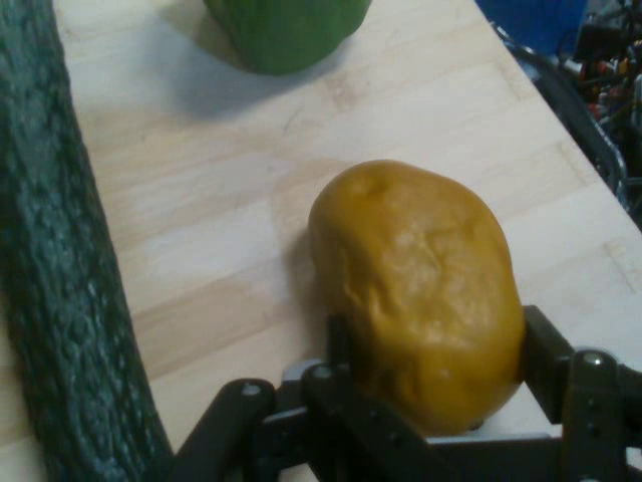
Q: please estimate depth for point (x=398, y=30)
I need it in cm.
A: 26.1cm
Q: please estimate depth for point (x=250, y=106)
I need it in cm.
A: 23.9cm
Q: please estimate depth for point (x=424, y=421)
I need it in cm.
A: 15.6cm
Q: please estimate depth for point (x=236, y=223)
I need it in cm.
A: 22.0cm
